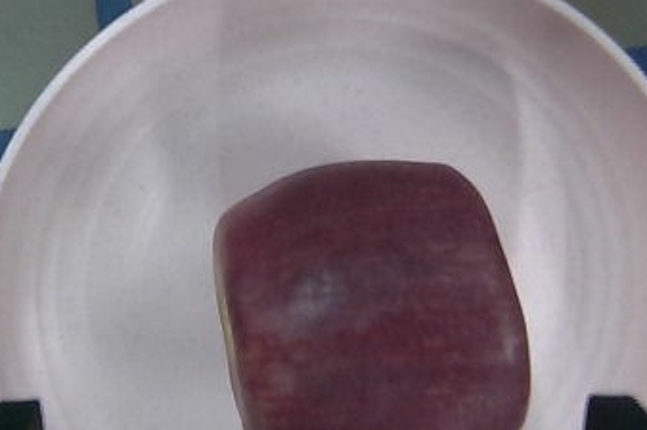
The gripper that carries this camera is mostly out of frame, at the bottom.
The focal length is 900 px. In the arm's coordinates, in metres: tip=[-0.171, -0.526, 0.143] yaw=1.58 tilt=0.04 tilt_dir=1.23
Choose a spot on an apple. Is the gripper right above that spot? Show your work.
Apple: pixel (374, 316)
Spot straight below the gripper: (304, 387)
Error right in the picture ~ 0.013 m
Error up in the picture ~ 0.015 m
Picture right, in the arm's axes = (cos(yaw), sin(yaw)) = (cos(1.58), sin(1.58)) = (-0.009, 1.000)
Picture up, in the arm's axes = (-sin(yaw), cos(yaw)) = (-1.000, -0.009)
Move = error right * picture right + error up * picture up = 0.013 * (-0.009, 1.000) + 0.015 * (-1.000, -0.009) = (-0.015, 0.013) m
Goal = tip + move = (-0.171, -0.526) + (-0.015, 0.013) = (-0.186, -0.513) m
Length of the move = sqrt((-0.015)**2 + 0.013**2) = 0.01985 m
Lined up (within 0.02 m)? 0.01985 < 0.02, so yes
